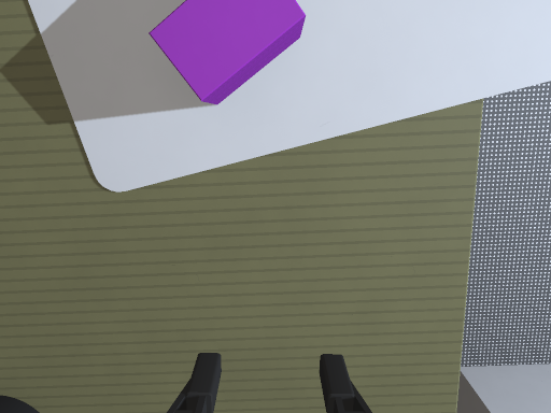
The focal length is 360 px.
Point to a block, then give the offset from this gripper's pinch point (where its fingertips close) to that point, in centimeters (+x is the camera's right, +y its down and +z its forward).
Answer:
(226,41), offset (-2.4, -14.9, 5.4)

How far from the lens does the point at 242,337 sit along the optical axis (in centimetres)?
29.9

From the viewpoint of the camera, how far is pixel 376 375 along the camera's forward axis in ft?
1.007

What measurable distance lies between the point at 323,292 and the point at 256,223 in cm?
7.8

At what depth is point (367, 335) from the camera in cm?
29.8

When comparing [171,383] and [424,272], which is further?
[171,383]

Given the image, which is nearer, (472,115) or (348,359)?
(472,115)

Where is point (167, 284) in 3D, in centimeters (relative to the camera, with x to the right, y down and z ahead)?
(-8.7, 6.3, 28.9)

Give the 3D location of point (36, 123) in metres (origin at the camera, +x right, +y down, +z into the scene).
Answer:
(-0.173, -0.060, 0.260)

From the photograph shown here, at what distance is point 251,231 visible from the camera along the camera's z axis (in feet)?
0.910

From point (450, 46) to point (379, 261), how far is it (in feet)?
0.527

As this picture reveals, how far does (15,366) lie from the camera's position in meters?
0.308

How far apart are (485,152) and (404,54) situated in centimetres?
88.2

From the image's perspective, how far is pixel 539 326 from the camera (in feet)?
3.619

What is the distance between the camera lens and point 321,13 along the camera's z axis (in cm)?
23.9

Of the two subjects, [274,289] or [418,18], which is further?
[274,289]

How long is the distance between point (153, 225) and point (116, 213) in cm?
2.9

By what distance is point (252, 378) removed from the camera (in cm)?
30.9
